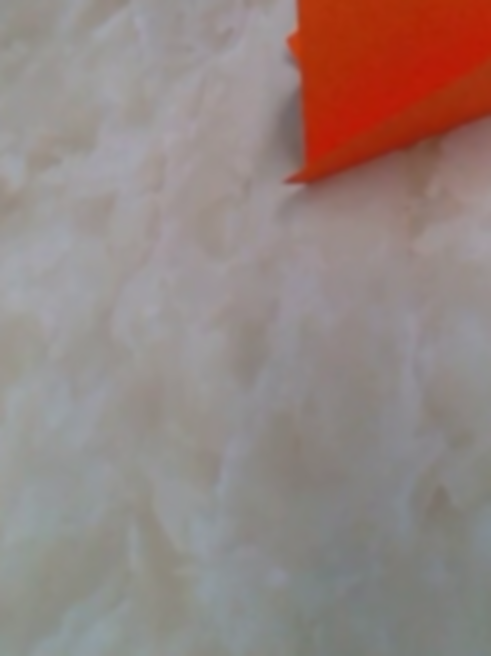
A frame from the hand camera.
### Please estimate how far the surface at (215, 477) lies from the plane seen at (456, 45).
About 16.9 centimeters.

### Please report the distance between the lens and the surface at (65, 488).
It's 30.2 centimeters away.

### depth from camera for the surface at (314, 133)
It's 27.7 centimeters away.

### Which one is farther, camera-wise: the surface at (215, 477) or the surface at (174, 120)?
The surface at (174, 120) lies farther out.

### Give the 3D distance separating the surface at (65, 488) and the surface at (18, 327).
Estimated: 7.8 centimeters.

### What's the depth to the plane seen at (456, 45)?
24.6 centimeters or so.

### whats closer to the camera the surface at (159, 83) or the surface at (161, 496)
The surface at (161, 496) is closest.

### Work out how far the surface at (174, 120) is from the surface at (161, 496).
That's roughly 16.3 centimeters.

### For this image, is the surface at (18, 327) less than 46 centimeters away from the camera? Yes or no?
Yes

